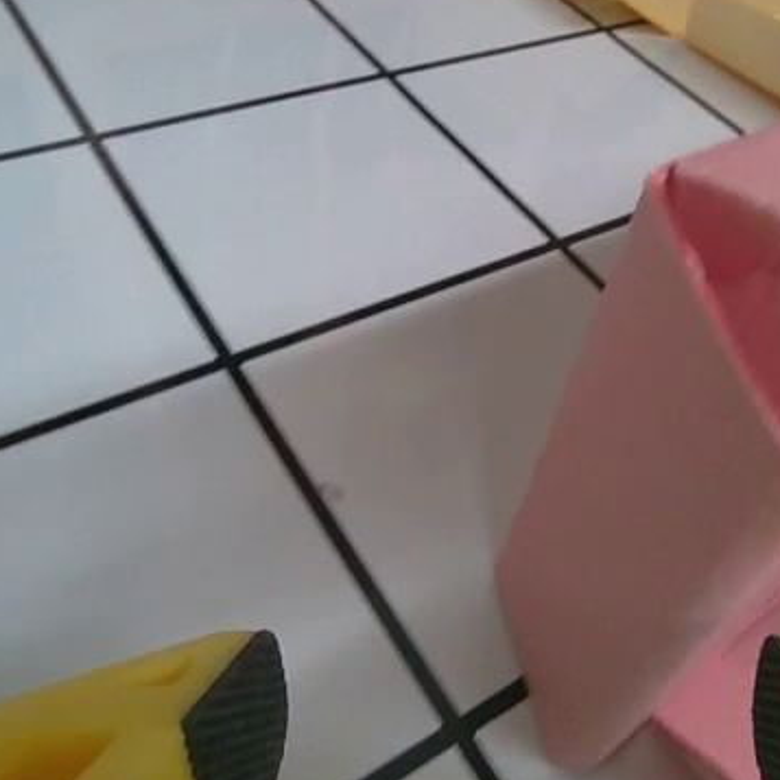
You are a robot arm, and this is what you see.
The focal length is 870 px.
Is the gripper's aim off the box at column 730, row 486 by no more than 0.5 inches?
no
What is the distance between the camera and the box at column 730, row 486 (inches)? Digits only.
3.8
